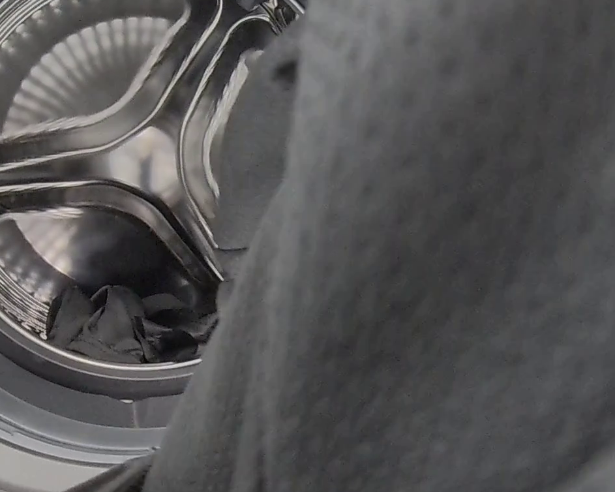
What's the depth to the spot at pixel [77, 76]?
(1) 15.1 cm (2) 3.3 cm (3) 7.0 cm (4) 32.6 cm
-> 4
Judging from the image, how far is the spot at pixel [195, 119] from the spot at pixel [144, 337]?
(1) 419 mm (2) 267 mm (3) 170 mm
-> 2
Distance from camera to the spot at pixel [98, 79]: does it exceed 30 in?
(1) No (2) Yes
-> 1
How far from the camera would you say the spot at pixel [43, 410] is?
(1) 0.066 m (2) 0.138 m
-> 2
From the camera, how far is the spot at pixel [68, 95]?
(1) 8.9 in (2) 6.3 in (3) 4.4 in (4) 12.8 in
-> 4
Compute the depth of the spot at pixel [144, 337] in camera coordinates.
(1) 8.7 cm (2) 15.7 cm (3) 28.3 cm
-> 3
